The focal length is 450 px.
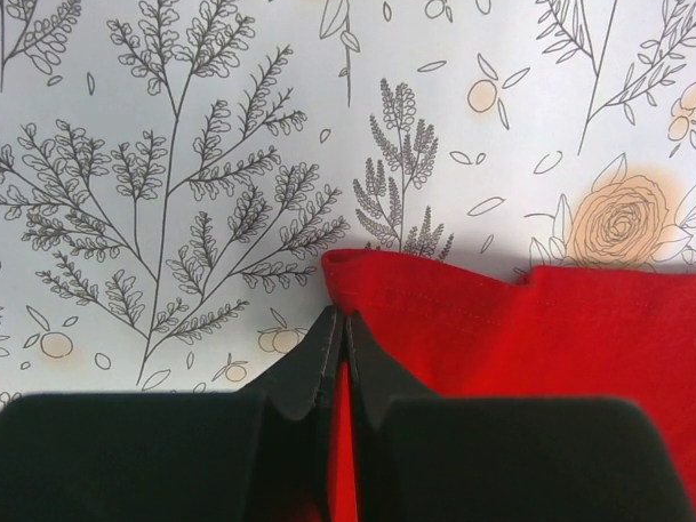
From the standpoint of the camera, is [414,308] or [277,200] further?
[414,308]

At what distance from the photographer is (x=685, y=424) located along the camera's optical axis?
20.8 cm

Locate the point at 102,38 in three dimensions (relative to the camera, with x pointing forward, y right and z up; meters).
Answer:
(0.107, -0.059, 0.054)

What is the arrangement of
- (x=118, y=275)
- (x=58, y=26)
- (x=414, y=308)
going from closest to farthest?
(x=58, y=26) → (x=118, y=275) → (x=414, y=308)

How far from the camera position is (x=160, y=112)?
0.116 metres

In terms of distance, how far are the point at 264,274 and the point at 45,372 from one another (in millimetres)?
74

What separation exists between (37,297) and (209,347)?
51 mm

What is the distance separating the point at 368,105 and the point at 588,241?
96 millimetres

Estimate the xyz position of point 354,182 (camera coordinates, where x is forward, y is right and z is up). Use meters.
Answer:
(0.135, 0.002, 0.024)

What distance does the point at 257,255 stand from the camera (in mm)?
137

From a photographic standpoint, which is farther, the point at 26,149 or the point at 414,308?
the point at 414,308

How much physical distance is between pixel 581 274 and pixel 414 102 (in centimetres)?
9.1

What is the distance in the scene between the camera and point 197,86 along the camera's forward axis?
0.115 meters

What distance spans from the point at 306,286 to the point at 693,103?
143mm

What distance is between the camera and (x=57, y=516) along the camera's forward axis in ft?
0.091

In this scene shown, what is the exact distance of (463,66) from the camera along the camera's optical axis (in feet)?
0.420

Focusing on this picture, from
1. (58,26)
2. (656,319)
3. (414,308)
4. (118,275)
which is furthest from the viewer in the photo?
(656,319)

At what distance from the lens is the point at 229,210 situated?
0.130 meters

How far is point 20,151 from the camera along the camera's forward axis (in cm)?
11.2

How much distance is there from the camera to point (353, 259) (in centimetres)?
14.1

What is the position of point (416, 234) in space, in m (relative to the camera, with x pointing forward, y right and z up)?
(0.146, 0.022, 0.009)

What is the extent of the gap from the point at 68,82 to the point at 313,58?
0.201 feet

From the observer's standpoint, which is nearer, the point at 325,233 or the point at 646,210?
the point at 325,233
